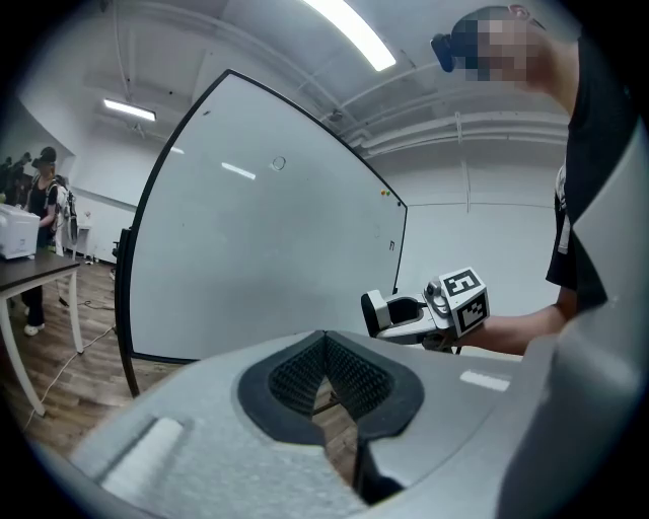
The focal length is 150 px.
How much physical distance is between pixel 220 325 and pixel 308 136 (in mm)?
685

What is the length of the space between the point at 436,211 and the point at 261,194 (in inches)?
71.39

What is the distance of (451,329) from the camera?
7.20 inches

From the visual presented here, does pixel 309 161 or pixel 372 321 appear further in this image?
pixel 309 161

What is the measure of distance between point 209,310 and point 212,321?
3.3 cm

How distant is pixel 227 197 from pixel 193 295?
0.880ft

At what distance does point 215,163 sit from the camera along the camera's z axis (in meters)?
0.312

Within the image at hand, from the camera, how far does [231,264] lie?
1.211 feet

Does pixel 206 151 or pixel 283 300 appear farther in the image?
pixel 283 300

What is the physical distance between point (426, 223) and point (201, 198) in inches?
74.95

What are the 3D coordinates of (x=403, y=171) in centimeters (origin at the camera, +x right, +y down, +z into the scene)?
(108.1, -119.4, 182.7)

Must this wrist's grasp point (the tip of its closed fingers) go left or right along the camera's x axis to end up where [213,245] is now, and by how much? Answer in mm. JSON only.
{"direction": "left", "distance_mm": 291}

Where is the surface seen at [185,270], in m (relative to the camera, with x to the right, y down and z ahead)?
(-0.342, 0.031, 0.296)

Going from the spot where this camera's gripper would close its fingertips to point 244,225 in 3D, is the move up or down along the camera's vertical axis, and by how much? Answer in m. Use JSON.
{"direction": "up", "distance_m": 0.141}

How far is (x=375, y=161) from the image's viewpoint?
218.5 cm

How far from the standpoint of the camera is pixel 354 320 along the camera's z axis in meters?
0.710

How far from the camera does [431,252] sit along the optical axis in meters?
1.425

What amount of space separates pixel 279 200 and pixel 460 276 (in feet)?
1.565

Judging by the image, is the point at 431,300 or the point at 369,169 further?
the point at 369,169

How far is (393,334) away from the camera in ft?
0.693

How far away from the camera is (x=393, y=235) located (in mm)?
886

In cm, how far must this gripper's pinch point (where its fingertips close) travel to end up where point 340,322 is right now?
59.0

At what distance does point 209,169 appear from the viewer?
30.5 centimetres

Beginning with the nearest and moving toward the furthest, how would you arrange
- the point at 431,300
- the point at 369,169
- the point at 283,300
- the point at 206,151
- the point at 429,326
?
1. the point at 429,326
2. the point at 431,300
3. the point at 206,151
4. the point at 283,300
5. the point at 369,169

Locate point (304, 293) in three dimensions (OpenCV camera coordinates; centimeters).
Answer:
(-7.1, 12.5, 52.1)

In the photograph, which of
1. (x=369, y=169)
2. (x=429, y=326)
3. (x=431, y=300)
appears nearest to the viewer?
(x=429, y=326)

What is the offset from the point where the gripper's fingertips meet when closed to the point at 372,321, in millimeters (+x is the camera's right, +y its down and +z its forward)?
(68, 50, 119)
